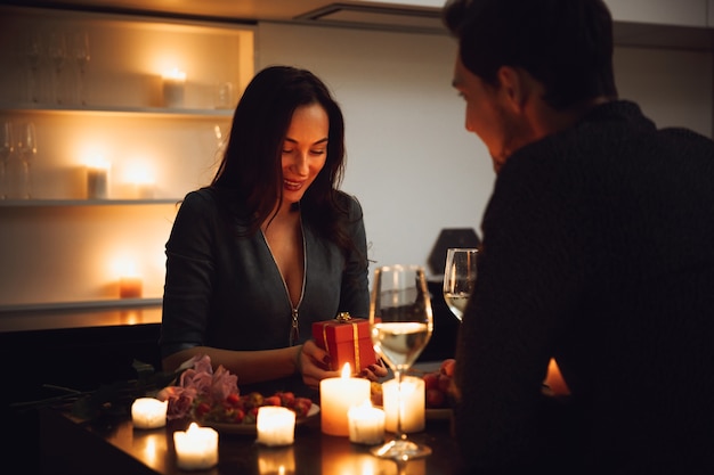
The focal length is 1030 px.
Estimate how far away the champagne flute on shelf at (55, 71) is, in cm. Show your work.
Edge pixels: (56, 30), (56, 104)
Real size: about 26.7 cm
Size in pixels = 104 - 30 = 74 px
Depth = focal length * real size / size in pixels = 1030 * 26.7 / 74 = 371.6 cm
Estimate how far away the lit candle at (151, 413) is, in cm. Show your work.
Edge pixels: (130, 413), (167, 413)
Real size: about 5.3 cm
Size in pixels = 167 - 130 = 37 px
Depth = focal length * real size / size in pixels = 1030 * 5.3 / 37 = 147.5 cm
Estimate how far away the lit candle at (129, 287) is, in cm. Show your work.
Edge pixels: (118, 287), (142, 287)
Real size: about 9.1 cm
Size in pixels = 142 - 118 = 24 px
Depth = focal length * real size / size in pixels = 1030 * 9.1 / 24 = 390.5 cm
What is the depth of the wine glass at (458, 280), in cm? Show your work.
Edge pixels: (466, 248), (458, 320)
Real size: about 12.1 cm
Size in pixels = sqrt((466 - 458)^2 + (320 - 248)^2) = 72 px
Depth = focal length * real size / size in pixels = 1030 * 12.1 / 72 = 173.1 cm
